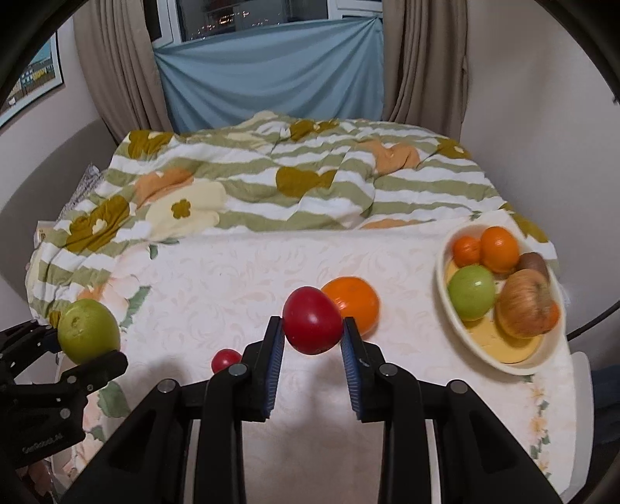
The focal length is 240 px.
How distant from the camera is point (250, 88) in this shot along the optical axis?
1.079 m

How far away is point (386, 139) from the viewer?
86.1 centimetres

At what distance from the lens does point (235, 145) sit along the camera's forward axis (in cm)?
78.3

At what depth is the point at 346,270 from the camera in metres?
0.263

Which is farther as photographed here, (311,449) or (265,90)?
(265,90)

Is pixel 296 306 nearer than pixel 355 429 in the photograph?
Yes

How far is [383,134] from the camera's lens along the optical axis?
904 millimetres

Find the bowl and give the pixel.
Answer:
(481, 349)

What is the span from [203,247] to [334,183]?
381mm

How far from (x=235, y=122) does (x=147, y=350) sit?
4.757ft

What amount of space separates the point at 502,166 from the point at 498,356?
98.5cm

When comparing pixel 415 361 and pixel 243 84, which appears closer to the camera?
pixel 415 361

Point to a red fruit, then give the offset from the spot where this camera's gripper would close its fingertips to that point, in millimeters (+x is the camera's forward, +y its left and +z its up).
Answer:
(312, 321), offset (-23, 0, 11)

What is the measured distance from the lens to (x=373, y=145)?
2.444ft

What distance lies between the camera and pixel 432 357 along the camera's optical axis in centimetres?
19.3

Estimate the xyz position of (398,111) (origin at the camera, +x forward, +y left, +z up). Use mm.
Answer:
(1048, -484, 846)

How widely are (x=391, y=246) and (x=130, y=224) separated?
0.836 m

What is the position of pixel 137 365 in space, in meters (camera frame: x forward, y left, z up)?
(0.200, 0.197, -0.114)

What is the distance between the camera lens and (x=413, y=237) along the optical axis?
28.9 centimetres
